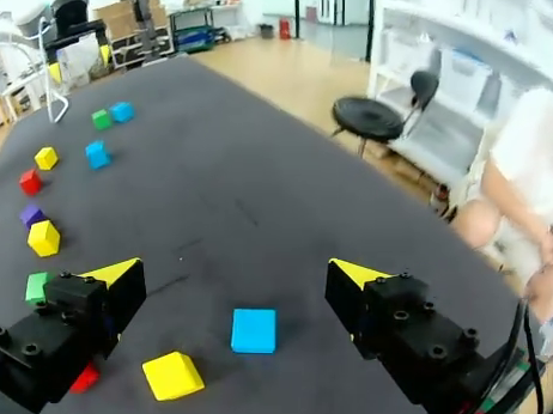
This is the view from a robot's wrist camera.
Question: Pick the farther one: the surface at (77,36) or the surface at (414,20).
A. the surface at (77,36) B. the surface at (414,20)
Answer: B

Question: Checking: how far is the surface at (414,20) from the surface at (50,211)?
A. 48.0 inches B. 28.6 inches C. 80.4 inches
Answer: C

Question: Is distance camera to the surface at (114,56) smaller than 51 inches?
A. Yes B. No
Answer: B

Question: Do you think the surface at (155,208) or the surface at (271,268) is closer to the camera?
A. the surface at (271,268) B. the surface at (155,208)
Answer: A

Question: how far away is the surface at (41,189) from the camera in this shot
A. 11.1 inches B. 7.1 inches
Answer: A

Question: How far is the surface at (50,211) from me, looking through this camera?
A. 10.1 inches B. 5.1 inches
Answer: A

